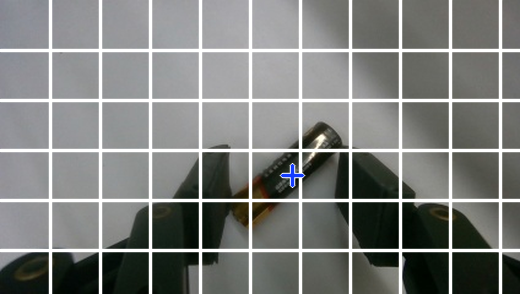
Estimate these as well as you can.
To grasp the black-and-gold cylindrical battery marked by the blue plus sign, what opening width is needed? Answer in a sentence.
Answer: I'd say 1.2 centimetres.
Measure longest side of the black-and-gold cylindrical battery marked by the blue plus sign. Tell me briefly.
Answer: Best guess, 5.1 centimetres.
